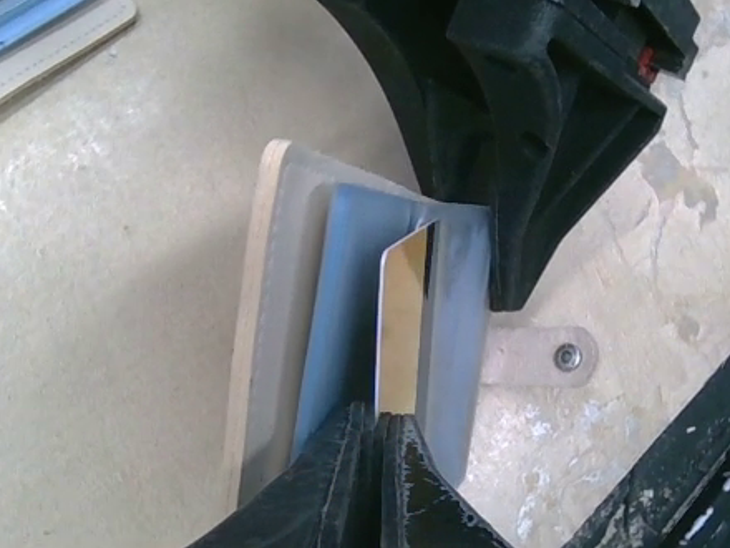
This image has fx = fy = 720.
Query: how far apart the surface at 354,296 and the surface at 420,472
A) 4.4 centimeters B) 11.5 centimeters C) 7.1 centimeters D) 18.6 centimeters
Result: A)
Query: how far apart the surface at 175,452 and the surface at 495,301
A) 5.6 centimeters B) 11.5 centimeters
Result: B)
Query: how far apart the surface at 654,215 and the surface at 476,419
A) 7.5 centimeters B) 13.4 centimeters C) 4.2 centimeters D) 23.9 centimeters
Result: B)
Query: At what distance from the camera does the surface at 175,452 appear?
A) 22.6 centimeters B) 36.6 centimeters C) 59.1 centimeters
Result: A)
